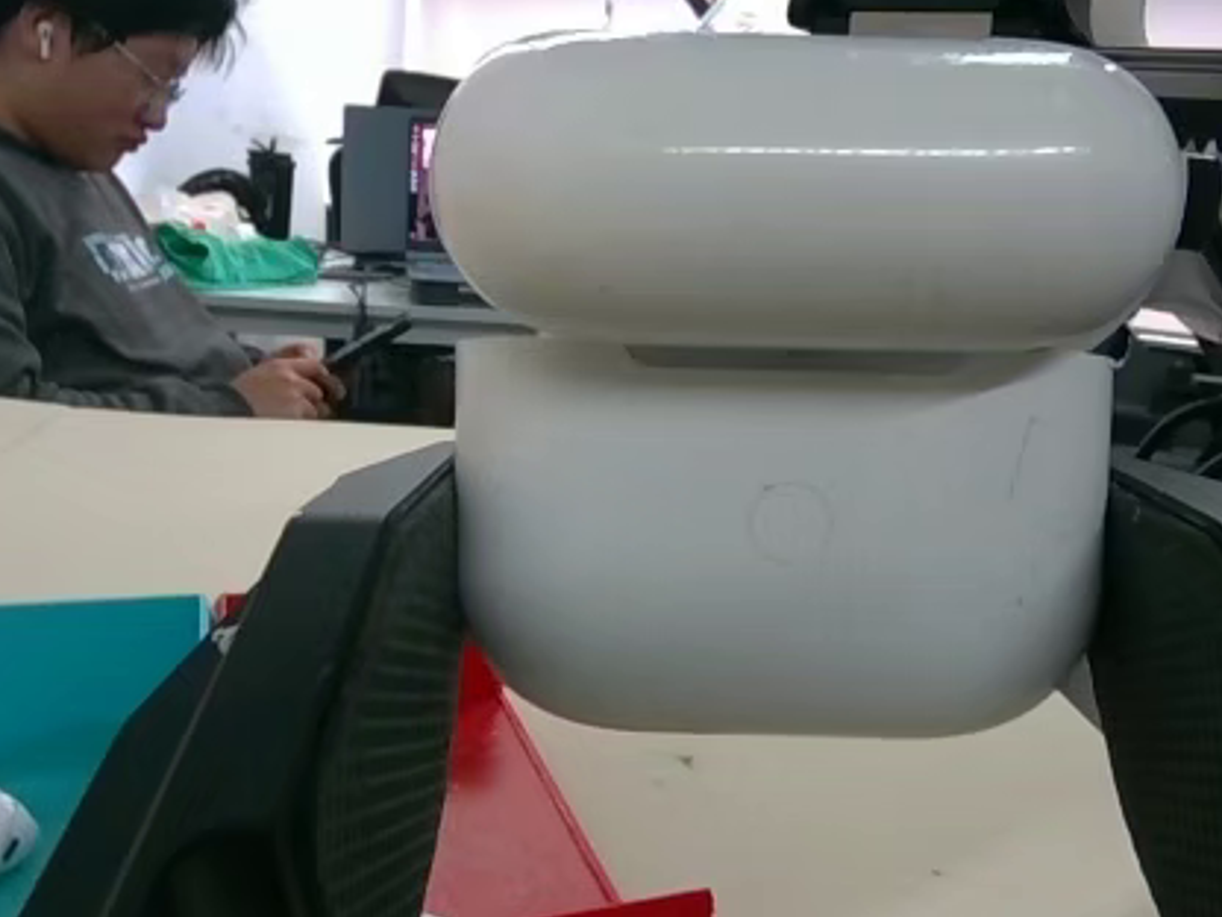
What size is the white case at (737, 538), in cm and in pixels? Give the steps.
True span ≈ 4.9 cm
Edges: (462, 531), (1099, 549)
Span in pixels = √((1099 − 462)² + (549 − 531)²) = 637 px
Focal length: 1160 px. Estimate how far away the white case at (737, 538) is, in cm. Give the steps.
Distance = focal length × true span ÷ span in pixels = 1160 × 4.9 ÷ 637 = 8.9 cm
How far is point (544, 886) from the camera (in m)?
0.25
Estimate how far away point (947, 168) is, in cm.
7.3
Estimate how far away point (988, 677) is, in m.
0.08
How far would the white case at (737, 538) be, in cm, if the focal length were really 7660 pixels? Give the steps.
Distance = focal length × true span ÷ span in pixels = 7660 × 4.9 ÷ 637 = 58.9 cm
